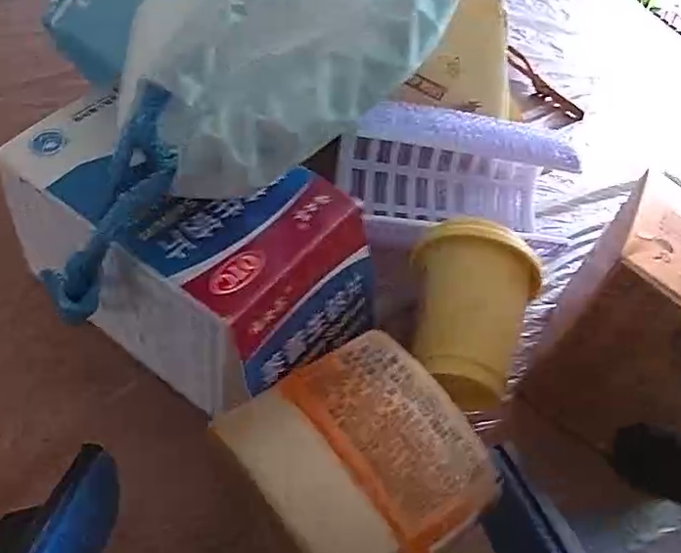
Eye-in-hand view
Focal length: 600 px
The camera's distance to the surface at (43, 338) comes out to 138 mm.
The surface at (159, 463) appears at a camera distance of 125 mm.
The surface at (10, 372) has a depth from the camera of 130 mm.
